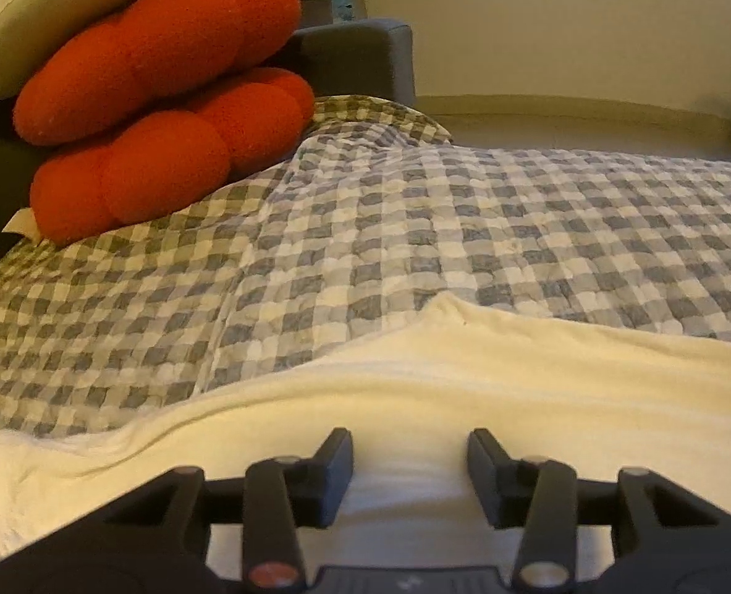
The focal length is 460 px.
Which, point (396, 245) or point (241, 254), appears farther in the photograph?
point (241, 254)

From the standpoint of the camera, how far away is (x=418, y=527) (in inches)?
5.12

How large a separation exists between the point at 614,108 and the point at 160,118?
206.9 cm

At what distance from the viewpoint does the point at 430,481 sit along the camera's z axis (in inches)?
5.60

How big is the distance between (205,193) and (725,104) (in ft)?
7.78

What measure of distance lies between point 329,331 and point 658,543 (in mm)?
183

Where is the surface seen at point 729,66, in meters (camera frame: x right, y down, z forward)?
(1.676, -1.157, 1.476)

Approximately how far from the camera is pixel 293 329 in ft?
0.76

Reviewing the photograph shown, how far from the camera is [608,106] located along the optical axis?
5.928ft

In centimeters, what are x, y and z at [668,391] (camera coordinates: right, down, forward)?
(12.0, 3.6, 15.2)

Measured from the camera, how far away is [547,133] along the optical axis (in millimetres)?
1716

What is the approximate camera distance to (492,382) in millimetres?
171

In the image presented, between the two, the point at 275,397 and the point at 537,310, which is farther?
the point at 537,310

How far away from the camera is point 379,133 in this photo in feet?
1.75

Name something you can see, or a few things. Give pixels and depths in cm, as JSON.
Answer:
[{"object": "grey-and-white checked quilt", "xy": [414, 218], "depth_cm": 30.0}, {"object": "dark headboard", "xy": [351, 50], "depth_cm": 57.5}, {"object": "white garment", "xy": [476, 390], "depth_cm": 16.9}]

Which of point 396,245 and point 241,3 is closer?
point 396,245

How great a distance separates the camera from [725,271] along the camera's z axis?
223 millimetres

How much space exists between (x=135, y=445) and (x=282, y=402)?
72mm
